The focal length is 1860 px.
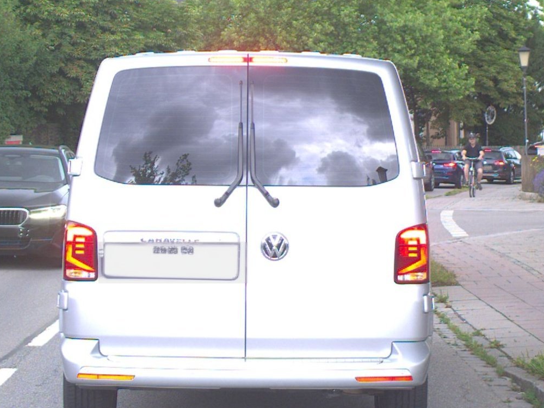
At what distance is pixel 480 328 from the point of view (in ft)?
50.7

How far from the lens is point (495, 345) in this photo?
14.1 metres

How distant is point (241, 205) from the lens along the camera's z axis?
28.5 ft

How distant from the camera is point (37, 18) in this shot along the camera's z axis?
52.3m

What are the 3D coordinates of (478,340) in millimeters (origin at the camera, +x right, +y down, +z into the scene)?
(1603, 1049, 14462)

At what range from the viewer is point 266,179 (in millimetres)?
8757

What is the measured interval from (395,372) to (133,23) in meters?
49.4

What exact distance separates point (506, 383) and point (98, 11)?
45.2m

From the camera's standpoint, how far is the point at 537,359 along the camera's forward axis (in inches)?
518

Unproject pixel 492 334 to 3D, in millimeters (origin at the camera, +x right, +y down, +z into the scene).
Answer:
(1746, 1028, 14816)

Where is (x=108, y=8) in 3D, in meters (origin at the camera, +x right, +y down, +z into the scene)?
(-5.03, -5.99, 57.31)

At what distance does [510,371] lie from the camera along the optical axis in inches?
495

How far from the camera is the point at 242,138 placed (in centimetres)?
880

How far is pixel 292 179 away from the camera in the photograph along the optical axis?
8.76 m

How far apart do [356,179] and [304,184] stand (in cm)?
25

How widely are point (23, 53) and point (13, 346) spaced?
37725 mm
